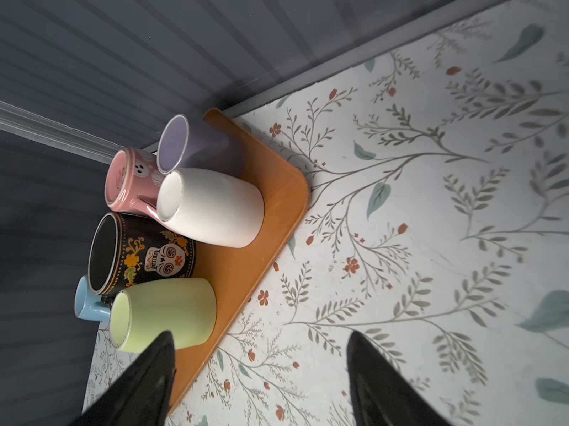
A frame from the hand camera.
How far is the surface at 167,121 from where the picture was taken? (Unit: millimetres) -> 480 mm
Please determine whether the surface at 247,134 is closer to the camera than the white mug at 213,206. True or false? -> false
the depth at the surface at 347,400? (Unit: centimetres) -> 20.5 cm
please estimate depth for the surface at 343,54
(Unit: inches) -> 11.3 in
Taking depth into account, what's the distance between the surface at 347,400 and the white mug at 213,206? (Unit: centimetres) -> 19.8 cm
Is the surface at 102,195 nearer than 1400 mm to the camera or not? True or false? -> true
